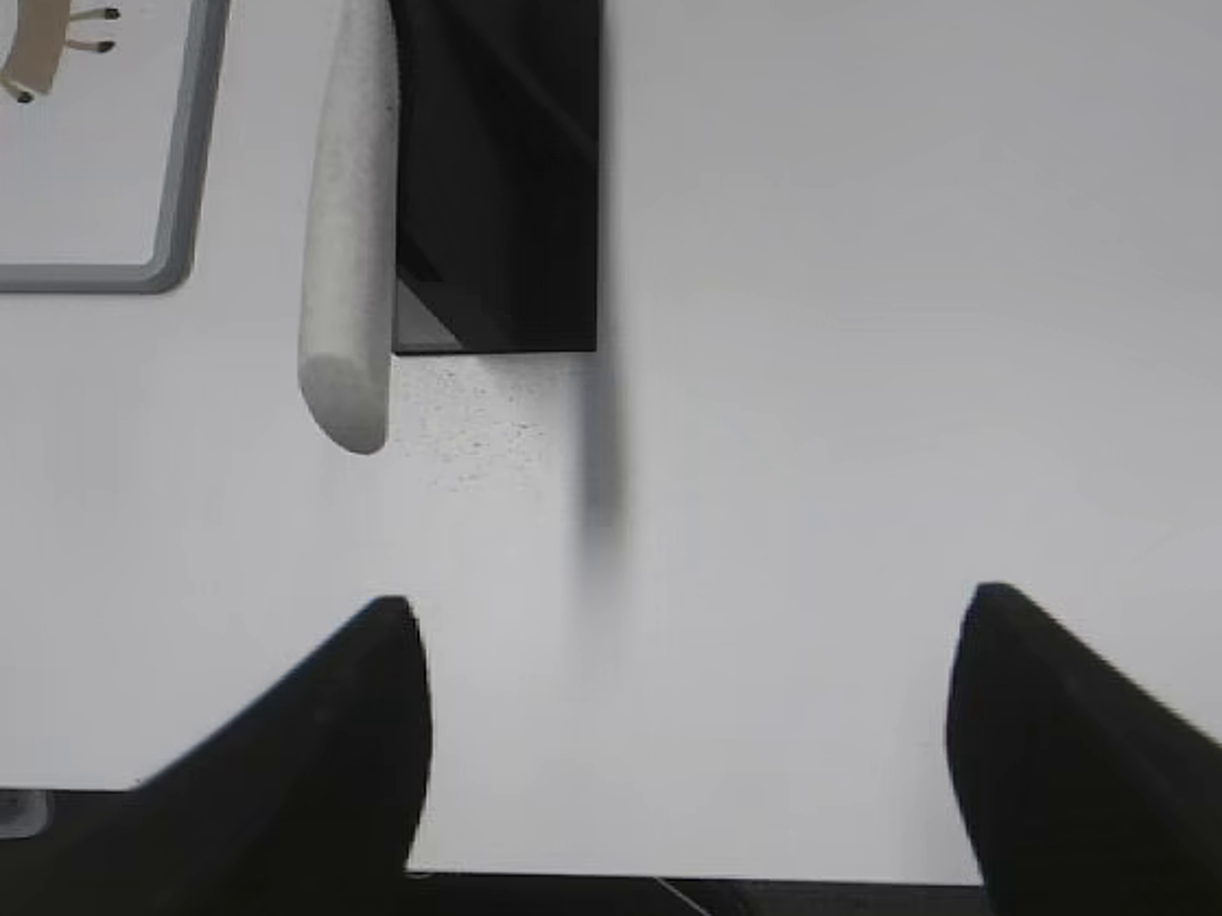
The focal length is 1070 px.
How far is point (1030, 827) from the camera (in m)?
0.098
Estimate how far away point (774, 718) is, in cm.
37.0
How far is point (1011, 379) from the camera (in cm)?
38.8
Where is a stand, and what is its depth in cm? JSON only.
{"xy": [514, 210], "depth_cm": 39.5}
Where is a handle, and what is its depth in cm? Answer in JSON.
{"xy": [348, 210], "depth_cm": 26.3}
